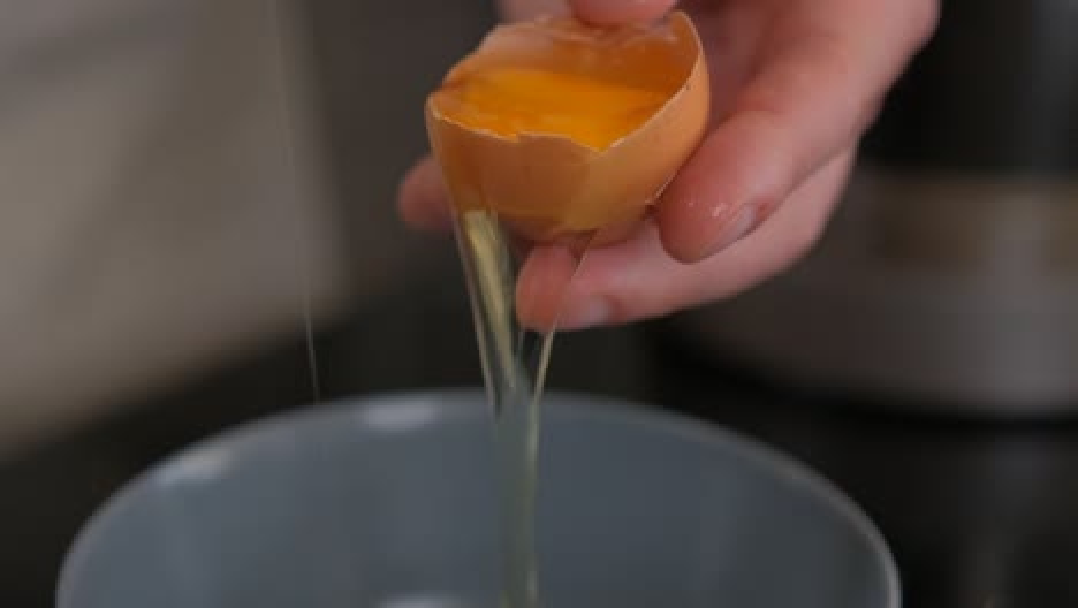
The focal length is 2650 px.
**Question:** How much jaw opening does the brown eggshell at (567, 164) require?
**Answer:** ~4.4 cm.

**Question:** What is the true 3D distance from the egg yolk at (551, 104) to the brown eggshell at (567, 164)?
**Answer:** ~2.2 cm.

**Question:** How far off is the brown eggshell at (567, 164) from whoever took this picture?
**Answer:** ~39.7 cm.

**Question:** In this picture, how far from the camera is the egg yolk at (551, 104)?
**Answer:** ~41.5 cm.

